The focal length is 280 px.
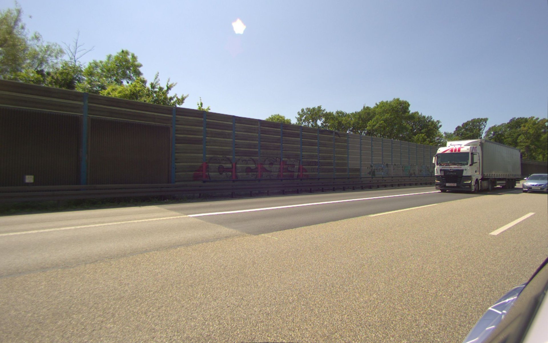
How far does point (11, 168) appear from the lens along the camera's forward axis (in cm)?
1100

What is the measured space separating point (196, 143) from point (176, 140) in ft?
3.76

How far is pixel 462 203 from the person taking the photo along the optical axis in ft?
43.4

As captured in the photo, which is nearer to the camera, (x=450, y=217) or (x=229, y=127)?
(x=450, y=217)

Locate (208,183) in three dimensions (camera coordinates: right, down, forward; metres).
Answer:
(-3.32, 0.79, 15.18)

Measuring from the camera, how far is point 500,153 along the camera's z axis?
2468cm

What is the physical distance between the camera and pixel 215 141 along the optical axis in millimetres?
16894

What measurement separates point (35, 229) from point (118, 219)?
1.91 metres

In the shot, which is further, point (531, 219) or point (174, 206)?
point (174, 206)

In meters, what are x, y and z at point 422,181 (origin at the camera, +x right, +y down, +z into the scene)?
(16.81, 1.41, 31.33)

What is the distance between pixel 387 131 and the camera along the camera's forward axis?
64.0m

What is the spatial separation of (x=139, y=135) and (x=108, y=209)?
14.8ft

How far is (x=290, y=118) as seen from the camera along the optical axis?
240 feet

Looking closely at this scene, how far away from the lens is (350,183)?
22990 mm

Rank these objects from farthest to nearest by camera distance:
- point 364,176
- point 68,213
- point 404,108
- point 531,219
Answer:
1. point 404,108
2. point 364,176
3. point 68,213
4. point 531,219

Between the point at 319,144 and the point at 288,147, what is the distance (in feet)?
11.5

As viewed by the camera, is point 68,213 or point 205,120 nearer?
point 68,213

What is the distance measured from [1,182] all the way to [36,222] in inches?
185

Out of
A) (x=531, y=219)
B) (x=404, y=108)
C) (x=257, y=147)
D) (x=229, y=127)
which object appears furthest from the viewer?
(x=404, y=108)

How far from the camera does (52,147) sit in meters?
11.9

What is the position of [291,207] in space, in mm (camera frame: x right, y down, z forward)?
(877, 1563, 11821)

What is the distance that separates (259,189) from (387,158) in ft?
59.3

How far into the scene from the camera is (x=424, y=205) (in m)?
12.4
